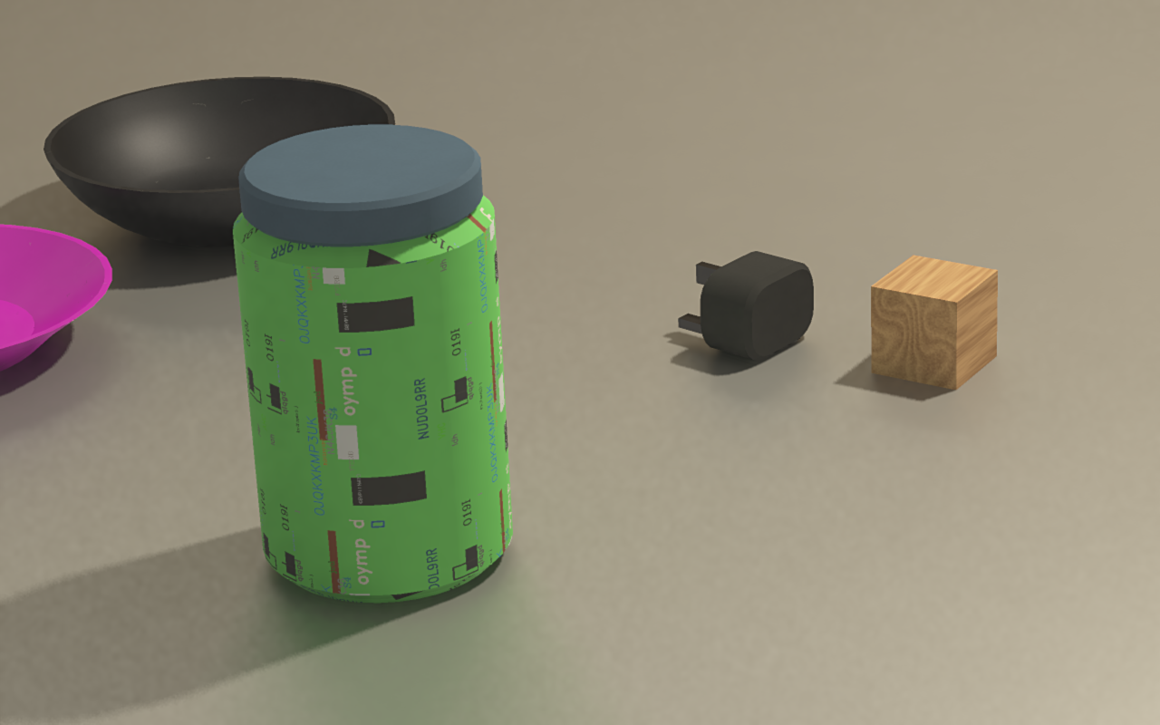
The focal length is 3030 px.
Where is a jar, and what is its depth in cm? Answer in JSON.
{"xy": [373, 362], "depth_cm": 97.2}
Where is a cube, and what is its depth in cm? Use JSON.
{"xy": [933, 322], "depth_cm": 114.6}
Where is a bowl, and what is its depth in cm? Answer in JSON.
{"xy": [191, 149], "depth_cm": 140.0}
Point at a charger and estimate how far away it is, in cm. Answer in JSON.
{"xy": [752, 304], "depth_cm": 116.9}
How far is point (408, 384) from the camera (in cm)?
97.7
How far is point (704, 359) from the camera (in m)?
1.189
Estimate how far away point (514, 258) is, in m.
1.297
